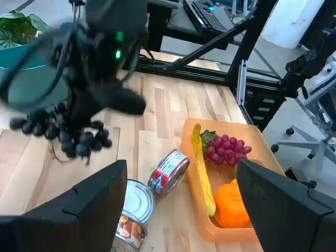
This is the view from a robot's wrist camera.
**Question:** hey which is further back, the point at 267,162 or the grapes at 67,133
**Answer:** the point at 267,162

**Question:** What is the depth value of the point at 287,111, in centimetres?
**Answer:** 264.6 centimetres

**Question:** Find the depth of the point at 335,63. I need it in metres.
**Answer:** 1.545 metres

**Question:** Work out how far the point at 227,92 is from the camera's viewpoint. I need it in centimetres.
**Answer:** 79.5 centimetres

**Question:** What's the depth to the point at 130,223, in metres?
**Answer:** 0.289 metres

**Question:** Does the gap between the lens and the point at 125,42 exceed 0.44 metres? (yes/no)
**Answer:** no

